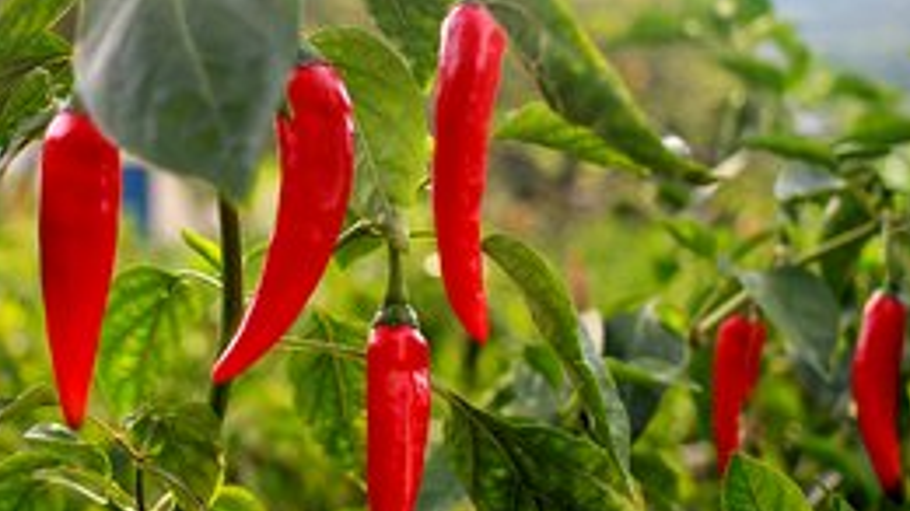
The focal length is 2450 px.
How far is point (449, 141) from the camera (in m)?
0.693
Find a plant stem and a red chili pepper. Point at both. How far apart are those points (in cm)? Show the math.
Plant stem: at (229, 292), depth ≈ 73.5 cm
Red chili pepper: at (463, 155), depth ≈ 69.4 cm
Gap across the image ≈ 8.0 cm
Depth gap = 73.5 - 69.4 = 4.1 cm
Distance = √(gap across the image² + depth gap²) = √(8.0² + 4.1²) = 9.0 cm
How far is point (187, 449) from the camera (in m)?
0.746
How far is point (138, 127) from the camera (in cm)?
57.4
